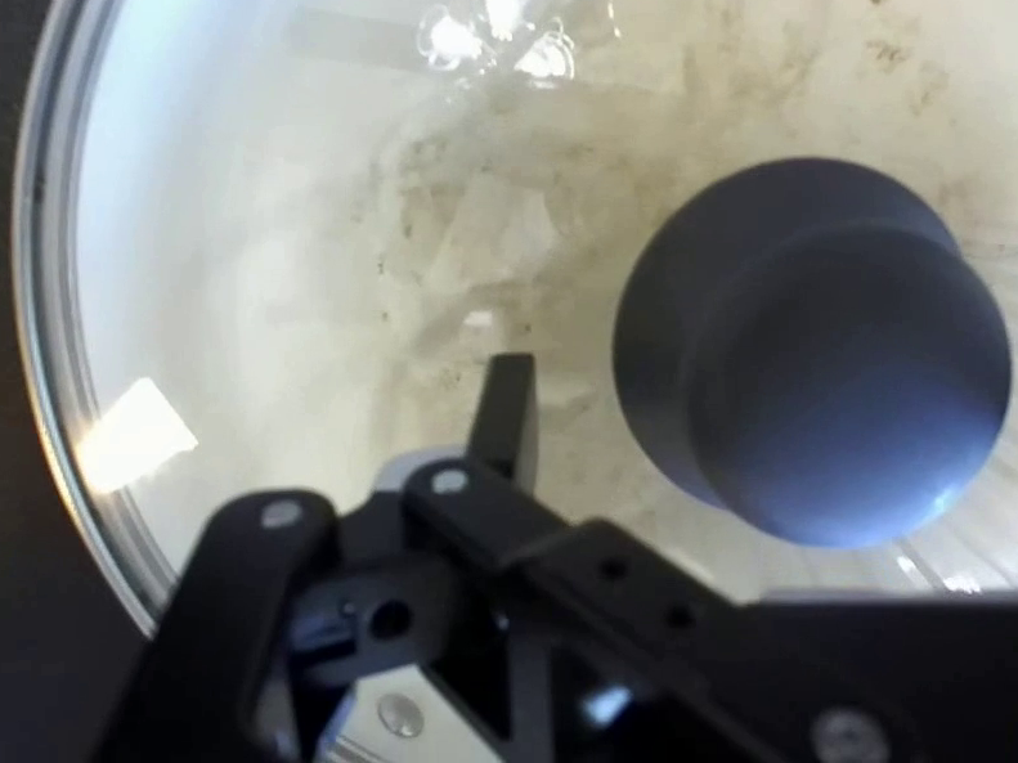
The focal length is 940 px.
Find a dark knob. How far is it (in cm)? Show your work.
Location: (853, 390)
Edge pixels: (640, 258), (994, 442)
Span in pixels = √((994 − 640)² + (442 − 258)²) = 399 px
Real span ≈ 6.3 cm
Distance = focal length × real span / span in pixels = 940 × 6.3 / 399 = 14.8 cm
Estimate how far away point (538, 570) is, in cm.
9.2
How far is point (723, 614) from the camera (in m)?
0.086
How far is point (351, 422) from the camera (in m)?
0.254
